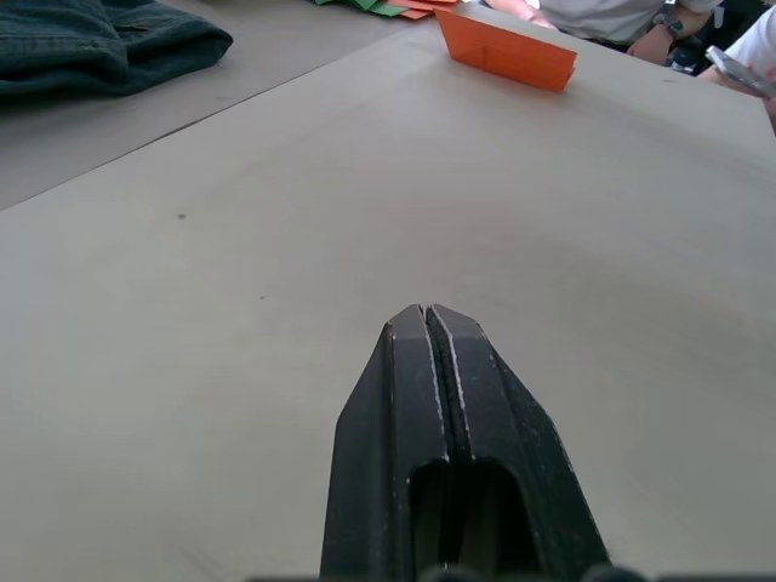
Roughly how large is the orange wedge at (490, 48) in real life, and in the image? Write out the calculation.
Actual size ≈ 12.9 cm
Opposite edges: (443, 33), (571, 74)
Size in pixels = sqrt((571 - 443)^2 + (74 - 33)^2) = 134 px
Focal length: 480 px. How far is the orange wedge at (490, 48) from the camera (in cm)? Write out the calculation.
Distance = focal length * actual size / size in pixels = 480 * 12.9 / 134 = 46.2 cm
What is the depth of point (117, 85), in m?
0.313
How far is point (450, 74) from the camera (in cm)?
44.9
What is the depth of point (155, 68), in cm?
33.9
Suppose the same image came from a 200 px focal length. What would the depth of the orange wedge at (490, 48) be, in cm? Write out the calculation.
Distance = focal length * actual size / size in pixels = 200 * 12.9 / 134 = 19.3 cm
